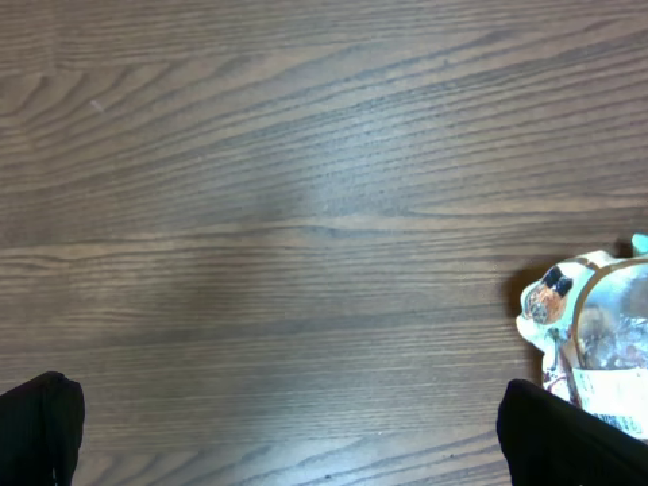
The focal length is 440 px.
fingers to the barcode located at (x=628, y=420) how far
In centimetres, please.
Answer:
approximately 29.7 centimetres
